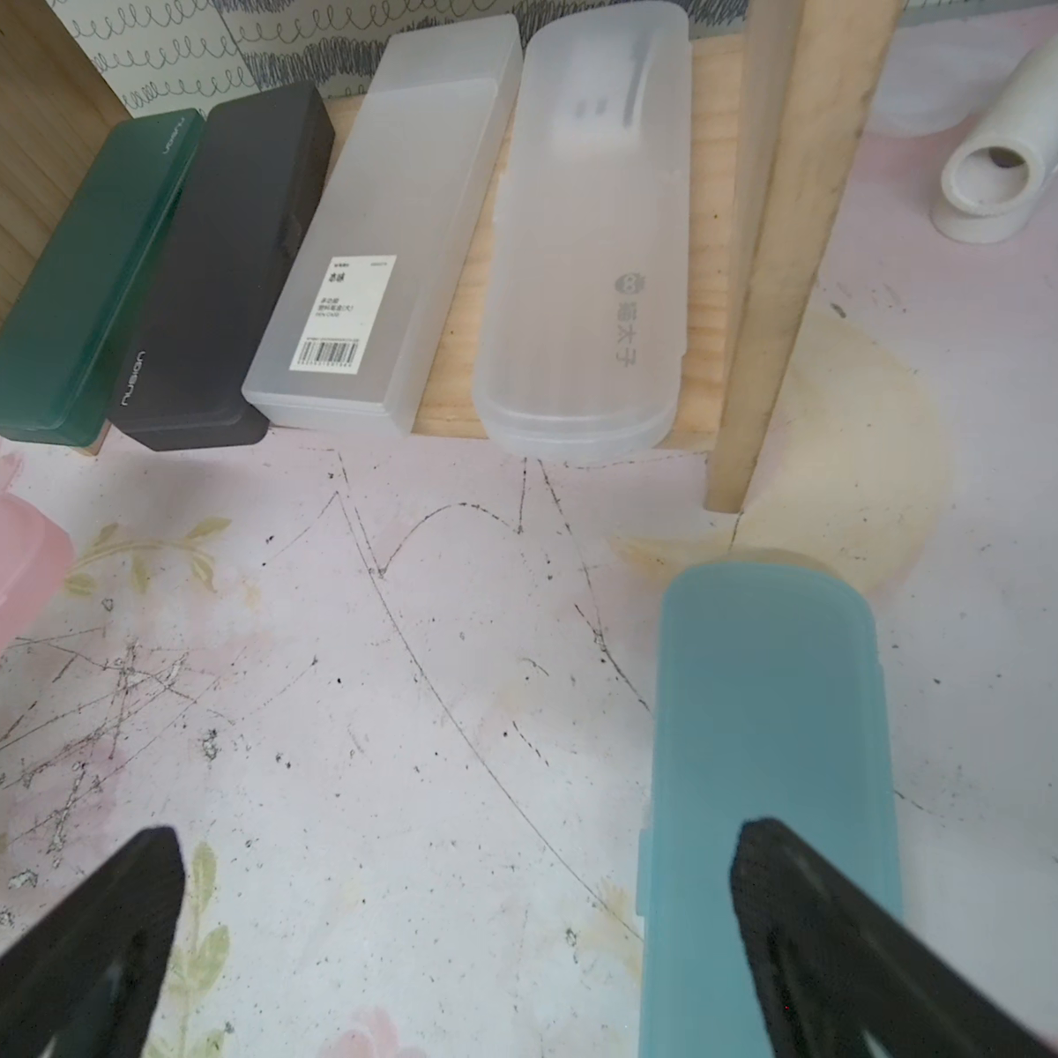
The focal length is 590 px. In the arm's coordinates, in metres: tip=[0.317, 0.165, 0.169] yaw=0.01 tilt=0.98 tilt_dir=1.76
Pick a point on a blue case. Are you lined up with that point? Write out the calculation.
Blue case: at (766, 715)
Where the gripper would land if lowered straight down: (561, 856)
Error right in the image ≈ 0.078 m
Error up in the image ≈ 0.042 m
Image right, in the arm's axes = (cos(yaw), sin(yaw)) = (cos(0.01), sin(0.01)) = (1.000, 0.010)
Image up, in the arm's axes = (-sin(yaw), cos(yaw)) = (-0.010, 1.000)
Move = error right × image right + error up × image up = 0.078 × (1.000, 0.010) + 0.042 × (-0.010, 1.000) = (0.078, 0.043) m
New position = tip + move = (0.317, 0.165) + (0.078, 0.043) = (0.395, 0.208) m
Distance to move = √(0.078² + 0.043²) = 0.089 m
Lined up (within 0.02 m)? 0.089 ≥ 0.02, so no
